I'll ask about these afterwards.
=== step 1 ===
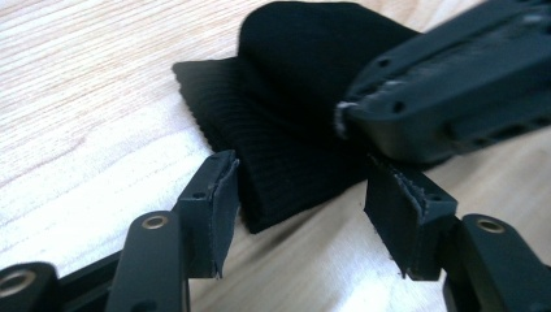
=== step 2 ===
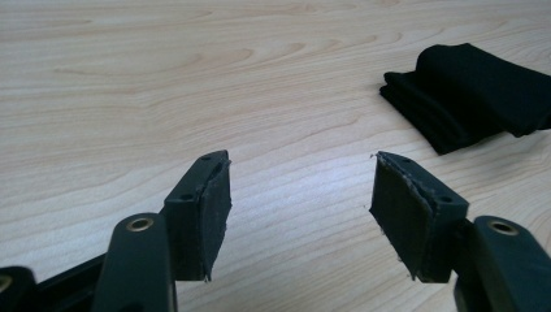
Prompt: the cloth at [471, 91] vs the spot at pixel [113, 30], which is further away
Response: The spot at pixel [113, 30].

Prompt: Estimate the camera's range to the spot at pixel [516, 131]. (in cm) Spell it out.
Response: Seventeen centimetres.

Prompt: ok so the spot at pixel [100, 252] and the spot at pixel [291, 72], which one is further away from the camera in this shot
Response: The spot at pixel [291, 72].

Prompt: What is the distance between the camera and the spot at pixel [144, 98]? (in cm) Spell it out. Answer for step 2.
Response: Nineteen centimetres.

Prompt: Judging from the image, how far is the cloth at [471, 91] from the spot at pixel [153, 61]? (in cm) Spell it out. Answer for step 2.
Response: Twenty-three centimetres.

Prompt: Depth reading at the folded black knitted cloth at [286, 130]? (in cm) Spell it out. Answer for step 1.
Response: Eleven centimetres.

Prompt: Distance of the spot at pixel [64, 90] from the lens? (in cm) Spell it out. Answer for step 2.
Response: Eighteen centimetres.

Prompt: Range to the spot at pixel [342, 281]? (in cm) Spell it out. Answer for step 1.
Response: Eleven centimetres.

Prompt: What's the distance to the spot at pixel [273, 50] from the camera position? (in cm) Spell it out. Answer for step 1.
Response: Ten centimetres.

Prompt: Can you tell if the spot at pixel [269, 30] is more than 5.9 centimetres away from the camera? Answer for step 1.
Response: Yep.

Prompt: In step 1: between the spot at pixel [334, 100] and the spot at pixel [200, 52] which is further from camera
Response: The spot at pixel [200, 52].

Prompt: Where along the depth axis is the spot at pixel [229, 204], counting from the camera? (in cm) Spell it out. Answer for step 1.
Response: Eight centimetres.

